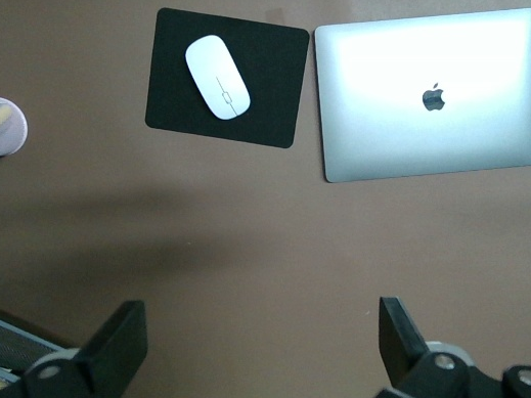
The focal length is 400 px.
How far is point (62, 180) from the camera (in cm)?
55.4
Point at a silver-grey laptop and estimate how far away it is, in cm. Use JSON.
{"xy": [424, 94], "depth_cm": 53.2}
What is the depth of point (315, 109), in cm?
54.1
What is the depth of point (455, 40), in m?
0.524
